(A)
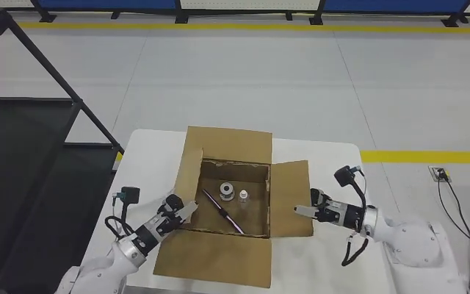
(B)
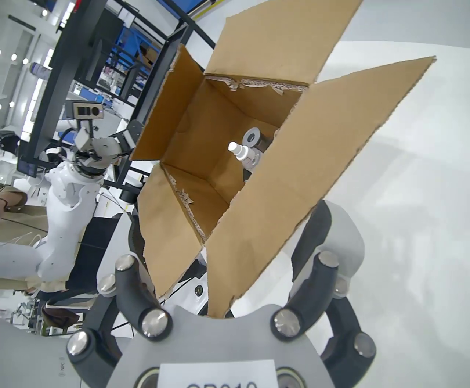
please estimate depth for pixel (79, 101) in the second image 13.2 inches
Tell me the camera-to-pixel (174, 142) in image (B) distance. 17.3 inches
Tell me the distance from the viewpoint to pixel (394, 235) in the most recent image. 9.0 inches
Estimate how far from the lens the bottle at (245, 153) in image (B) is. 11.9 inches
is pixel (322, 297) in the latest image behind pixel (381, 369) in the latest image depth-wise no
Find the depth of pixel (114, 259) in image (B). 3.3 inches
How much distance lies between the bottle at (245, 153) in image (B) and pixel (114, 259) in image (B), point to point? 9.9 inches
